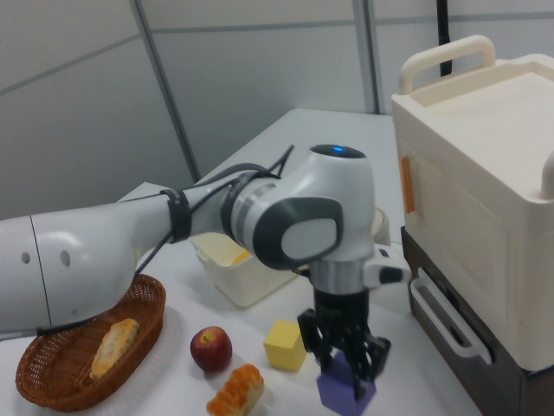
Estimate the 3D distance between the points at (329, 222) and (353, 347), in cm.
21.5
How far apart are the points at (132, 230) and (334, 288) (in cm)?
25.8
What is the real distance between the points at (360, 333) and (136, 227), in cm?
32.4
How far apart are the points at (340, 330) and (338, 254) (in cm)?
13.5
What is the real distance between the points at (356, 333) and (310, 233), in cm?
19.2
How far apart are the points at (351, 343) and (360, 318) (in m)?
0.047
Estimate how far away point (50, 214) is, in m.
0.503
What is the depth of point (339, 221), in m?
0.603
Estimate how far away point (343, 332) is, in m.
0.712
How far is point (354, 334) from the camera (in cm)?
70.0
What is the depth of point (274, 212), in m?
0.571
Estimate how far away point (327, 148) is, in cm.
62.0
